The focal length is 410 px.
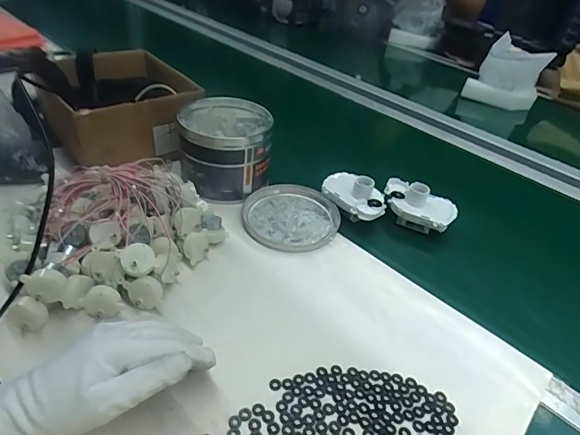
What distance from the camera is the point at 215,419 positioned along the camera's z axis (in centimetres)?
33.9

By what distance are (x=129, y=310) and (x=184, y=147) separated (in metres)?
0.23

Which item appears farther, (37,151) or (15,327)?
(37,151)

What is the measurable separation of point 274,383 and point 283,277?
0.13 meters

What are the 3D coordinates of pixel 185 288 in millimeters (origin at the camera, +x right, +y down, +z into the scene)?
(-114, 77, 449)

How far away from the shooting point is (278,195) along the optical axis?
59.8cm

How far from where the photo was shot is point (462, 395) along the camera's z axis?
0.38 m

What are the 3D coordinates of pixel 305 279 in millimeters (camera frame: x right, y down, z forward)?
(17, 71, 472)

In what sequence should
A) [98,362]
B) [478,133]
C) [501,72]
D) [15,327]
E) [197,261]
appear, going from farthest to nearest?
[501,72], [478,133], [197,261], [15,327], [98,362]

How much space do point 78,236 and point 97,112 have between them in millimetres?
180

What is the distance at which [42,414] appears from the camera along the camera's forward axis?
0.28 m

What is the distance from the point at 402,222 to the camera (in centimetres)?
58.4

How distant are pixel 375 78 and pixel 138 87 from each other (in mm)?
1076

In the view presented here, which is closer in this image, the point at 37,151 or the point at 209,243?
the point at 209,243

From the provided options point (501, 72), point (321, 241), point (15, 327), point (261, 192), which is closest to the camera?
point (15, 327)

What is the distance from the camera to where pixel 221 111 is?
2.042 feet

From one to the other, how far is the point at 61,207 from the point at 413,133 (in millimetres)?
1724

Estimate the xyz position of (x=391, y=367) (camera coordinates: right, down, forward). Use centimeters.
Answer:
(9.7, 14.5, 39.6)

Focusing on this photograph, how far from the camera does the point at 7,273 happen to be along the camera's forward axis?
40.8 cm

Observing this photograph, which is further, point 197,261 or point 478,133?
point 478,133

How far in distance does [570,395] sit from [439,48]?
4.165 ft

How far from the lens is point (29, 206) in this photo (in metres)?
0.47

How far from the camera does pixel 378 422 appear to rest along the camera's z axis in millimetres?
353
